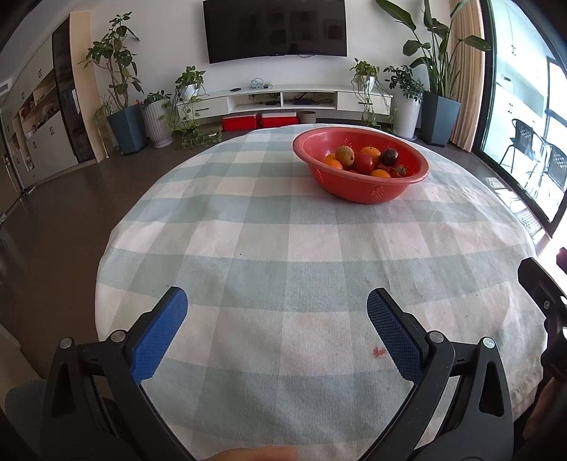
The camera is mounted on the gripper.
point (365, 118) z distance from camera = 172 centimetres
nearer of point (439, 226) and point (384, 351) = point (384, 351)
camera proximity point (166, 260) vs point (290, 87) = point (166, 260)
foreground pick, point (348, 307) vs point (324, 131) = point (348, 307)
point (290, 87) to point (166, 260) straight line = 209 centimetres
